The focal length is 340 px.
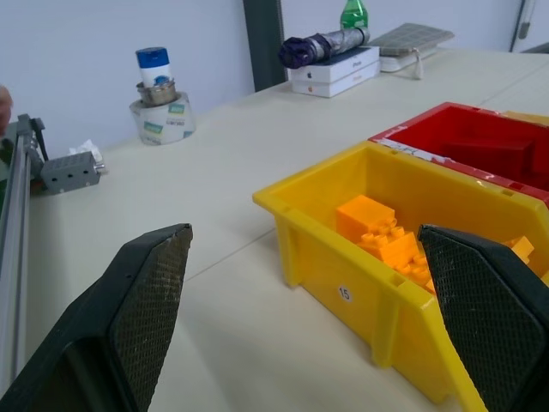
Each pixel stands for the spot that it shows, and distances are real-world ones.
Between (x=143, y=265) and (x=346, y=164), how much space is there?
0.771 ft

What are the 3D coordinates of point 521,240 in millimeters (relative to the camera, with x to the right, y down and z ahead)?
(147, 20, 199)

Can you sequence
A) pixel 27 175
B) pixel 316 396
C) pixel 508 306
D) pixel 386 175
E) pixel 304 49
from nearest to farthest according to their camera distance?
pixel 508 306, pixel 316 396, pixel 386 175, pixel 27 175, pixel 304 49

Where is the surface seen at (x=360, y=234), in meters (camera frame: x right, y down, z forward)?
(0.069, 0.022, 0.272)

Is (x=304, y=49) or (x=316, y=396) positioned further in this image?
(x=304, y=49)

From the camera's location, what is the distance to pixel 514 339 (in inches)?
2.43

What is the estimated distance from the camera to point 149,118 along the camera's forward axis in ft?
1.738

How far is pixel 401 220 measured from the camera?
28.1 centimetres

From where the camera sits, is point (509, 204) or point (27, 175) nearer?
point (509, 204)

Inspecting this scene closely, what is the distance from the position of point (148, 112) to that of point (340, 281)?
44.0 centimetres

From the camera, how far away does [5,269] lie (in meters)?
0.226

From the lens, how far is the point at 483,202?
0.219 metres

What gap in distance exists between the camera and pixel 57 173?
1.474ft

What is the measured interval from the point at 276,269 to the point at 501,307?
8.76 inches

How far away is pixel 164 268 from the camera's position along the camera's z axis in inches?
3.13

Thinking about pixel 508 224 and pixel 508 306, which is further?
pixel 508 224

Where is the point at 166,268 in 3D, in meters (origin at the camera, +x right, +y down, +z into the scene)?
(-0.026, 0.015, 0.082)

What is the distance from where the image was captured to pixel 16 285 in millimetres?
222

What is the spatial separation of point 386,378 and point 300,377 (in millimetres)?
51

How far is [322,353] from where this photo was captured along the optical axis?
217 mm

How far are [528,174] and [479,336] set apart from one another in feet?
0.918

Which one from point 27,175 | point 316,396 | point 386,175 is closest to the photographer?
point 316,396
